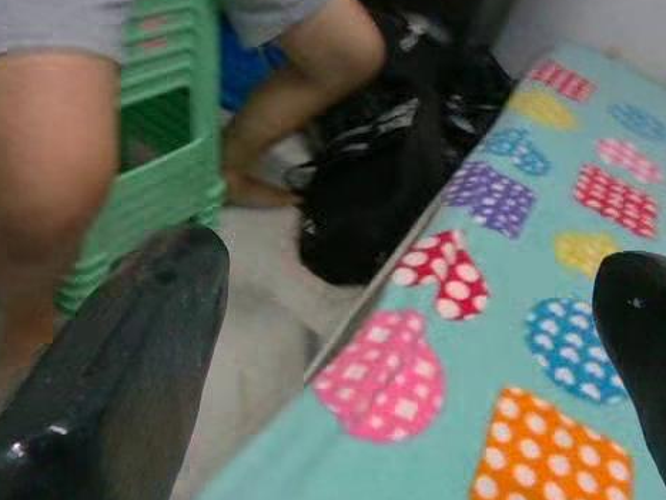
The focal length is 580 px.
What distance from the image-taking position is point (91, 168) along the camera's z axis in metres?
0.524

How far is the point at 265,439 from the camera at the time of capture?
437 mm

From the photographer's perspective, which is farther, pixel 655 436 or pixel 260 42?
pixel 260 42

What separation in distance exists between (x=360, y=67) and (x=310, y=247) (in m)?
0.383

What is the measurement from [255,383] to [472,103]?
2.014ft

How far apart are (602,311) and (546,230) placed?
26.40 inches

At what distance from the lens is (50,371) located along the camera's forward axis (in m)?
0.064

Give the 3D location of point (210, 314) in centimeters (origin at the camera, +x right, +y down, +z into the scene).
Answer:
(-1.9, 1.0, 9.5)

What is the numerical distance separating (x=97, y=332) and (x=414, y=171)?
35.26 inches

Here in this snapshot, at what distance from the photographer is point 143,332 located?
0.228 ft

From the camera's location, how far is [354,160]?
3.490ft

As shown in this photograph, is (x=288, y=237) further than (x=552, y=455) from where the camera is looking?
Yes

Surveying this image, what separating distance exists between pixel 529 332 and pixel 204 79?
1.874 feet

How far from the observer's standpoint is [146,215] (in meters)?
0.900

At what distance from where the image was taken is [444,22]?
3.514 feet

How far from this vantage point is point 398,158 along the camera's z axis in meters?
0.952

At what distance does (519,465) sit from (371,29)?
2.134ft

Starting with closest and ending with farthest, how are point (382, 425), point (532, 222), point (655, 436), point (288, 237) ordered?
point (655, 436) → point (382, 425) → point (532, 222) → point (288, 237)

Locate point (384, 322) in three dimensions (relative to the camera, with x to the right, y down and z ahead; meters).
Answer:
(0.048, 0.068, 0.543)

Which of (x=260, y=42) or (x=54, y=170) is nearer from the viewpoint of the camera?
(x=54, y=170)

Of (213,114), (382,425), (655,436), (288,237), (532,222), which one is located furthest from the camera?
(288,237)

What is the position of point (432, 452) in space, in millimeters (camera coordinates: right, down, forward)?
(80, 162, 466)

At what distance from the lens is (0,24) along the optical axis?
49.3 cm
